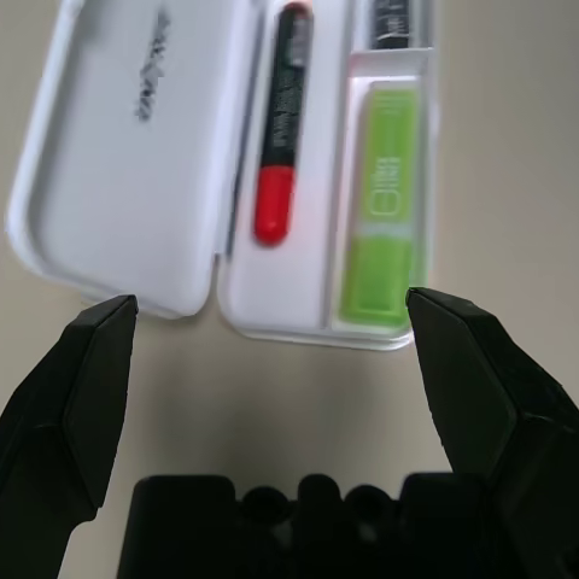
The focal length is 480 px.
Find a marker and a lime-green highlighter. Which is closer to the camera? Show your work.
Marker: at (296, 21), depth ≈ 23.3 cm
Lime-green highlighter: at (375, 284), depth ≈ 19.9 cm
Depths: 19.9 < 23.3
Answer: lime-green highlighter
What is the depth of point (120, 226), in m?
0.183
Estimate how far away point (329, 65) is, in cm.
23.5
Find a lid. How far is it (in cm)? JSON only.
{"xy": [121, 202], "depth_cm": 18.4}
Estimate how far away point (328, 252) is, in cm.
21.0
